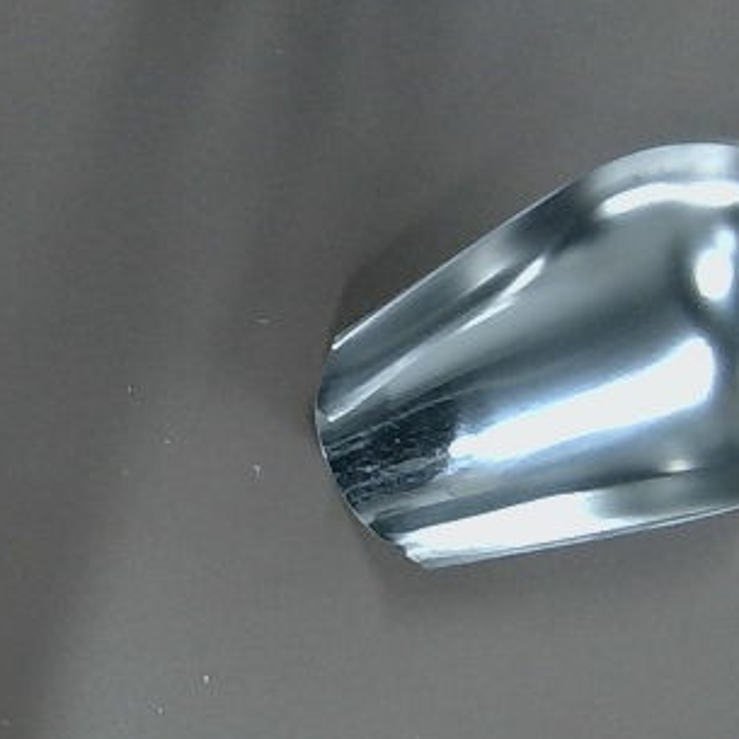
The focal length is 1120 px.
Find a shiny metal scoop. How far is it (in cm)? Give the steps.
Location: (650, 347)
Endpoints: (642, 153), (710, 512)
Span in pixels = √((710 - 642)² + (512 - 153)²) = 365 px
Physical span ≈ 10.0 cm
Distance = focal length · physical span / span in pixels = 1120 · 10.0 / 365 = 30.7 cm
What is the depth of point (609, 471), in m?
0.31
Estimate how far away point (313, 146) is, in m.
0.32
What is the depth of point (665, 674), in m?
0.33
